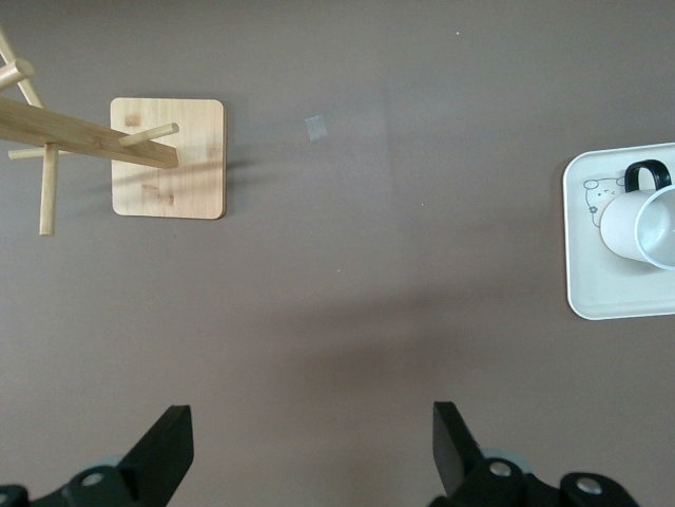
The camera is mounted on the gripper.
> Measure how far the surface at 329,483 and the surface at 457,492 are from each other. Give it in cm.
58.8
> Measure how far the surface at 556,397 and the surface at 99,257 are from each other. Give it in cm.
68.3
> Measure how far the surface at 150,73 and the surface at 2,211 are from each other. Give it in cm.
30.5
> camera to the surface at 2,211 longer than camera to the surface at 457,492? Write 1 for yes and 0 for no.
1
> Quick one: depth of the surface at 329,483, in cm?
60.7
> Is the surface at 556,397 less than 40 centimeters away from where the picture was taken? Write 1 for yes and 0 for no.
0
